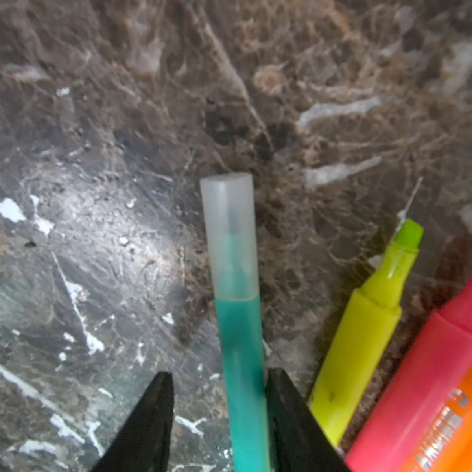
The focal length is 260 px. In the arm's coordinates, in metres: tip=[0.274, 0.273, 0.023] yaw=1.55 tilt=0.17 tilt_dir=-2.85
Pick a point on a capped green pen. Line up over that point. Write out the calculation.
Capped green pen: at (240, 335)
Where the gripper would land: (220, 383)
Offset right in the picture: about 0.007 m
Offset up in the picture: about 0.021 m
Picture right, in the arm's axes = (cos(yaw), sin(yaw)) = (cos(1.55), sin(1.55)) = (0.021, 1.000)
Picture up, in the arm's axes = (-sin(yaw), cos(yaw)) = (-1.000, 0.021)
Move = offset right * picture right + offset up * picture up = 0.007 * (0.021, 1.000) + 0.021 * (-1.000, 0.021) = (-0.021, 0.007) m
Goal = tip + move = (0.274, 0.273) + (-0.021, 0.007) = (0.253, 0.280) m
Distance to move = sqrt((-0.021)^2 + 0.007^2) = 0.022 m
Lined up already (within 0.02 m)? 0.022 >= 0.02, so no
